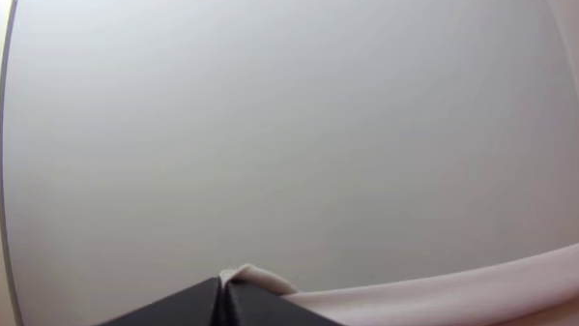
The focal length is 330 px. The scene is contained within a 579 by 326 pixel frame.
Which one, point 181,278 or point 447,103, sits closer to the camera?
point 181,278

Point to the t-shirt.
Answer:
(535,294)

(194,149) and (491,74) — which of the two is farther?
(491,74)

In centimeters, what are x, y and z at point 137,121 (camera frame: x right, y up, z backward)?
(-34.3, 10.2, -70.6)

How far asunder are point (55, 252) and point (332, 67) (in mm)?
812

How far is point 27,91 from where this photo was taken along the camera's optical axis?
0.687 meters

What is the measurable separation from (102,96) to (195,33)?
272mm

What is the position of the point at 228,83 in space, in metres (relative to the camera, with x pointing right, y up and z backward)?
(-0.132, 0.181, -0.733)

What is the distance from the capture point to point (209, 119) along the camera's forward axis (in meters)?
0.721

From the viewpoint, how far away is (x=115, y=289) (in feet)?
2.153

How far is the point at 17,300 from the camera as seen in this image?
623 mm

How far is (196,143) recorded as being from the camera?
712 mm

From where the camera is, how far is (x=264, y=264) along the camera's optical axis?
694mm

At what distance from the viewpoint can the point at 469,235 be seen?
749mm

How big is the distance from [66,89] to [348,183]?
2.393 feet

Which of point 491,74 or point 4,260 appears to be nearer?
point 4,260

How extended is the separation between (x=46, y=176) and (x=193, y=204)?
1.304ft

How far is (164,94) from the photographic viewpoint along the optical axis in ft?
2.357
